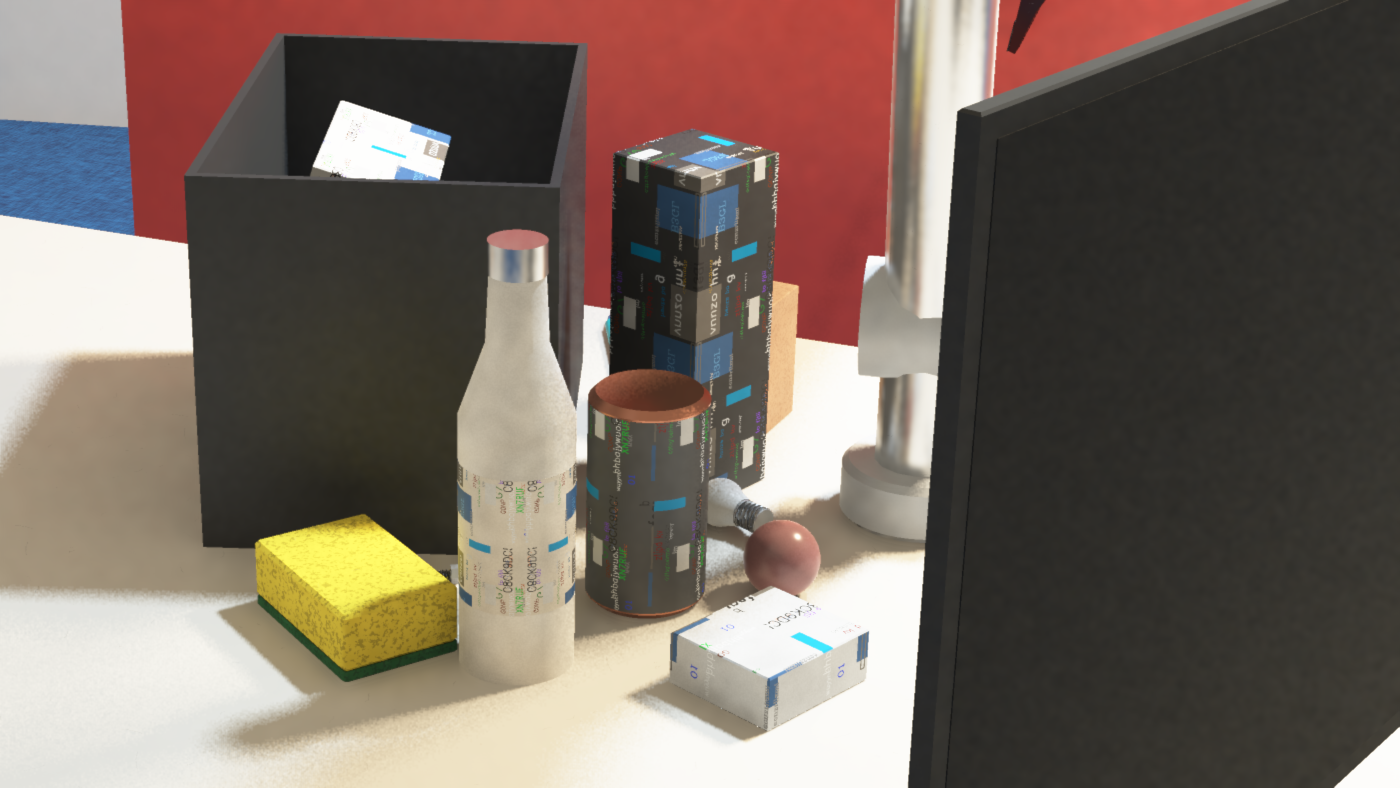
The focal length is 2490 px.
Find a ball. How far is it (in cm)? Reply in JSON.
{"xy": [781, 557], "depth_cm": 135.0}
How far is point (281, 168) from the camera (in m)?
1.60
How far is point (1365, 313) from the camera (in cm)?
94.6
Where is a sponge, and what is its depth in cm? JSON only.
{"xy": [356, 597], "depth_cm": 127.8}
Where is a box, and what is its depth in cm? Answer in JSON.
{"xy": [699, 280], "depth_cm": 141.3}
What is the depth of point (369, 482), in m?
1.39
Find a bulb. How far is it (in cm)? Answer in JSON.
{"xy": [734, 507], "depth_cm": 143.5}
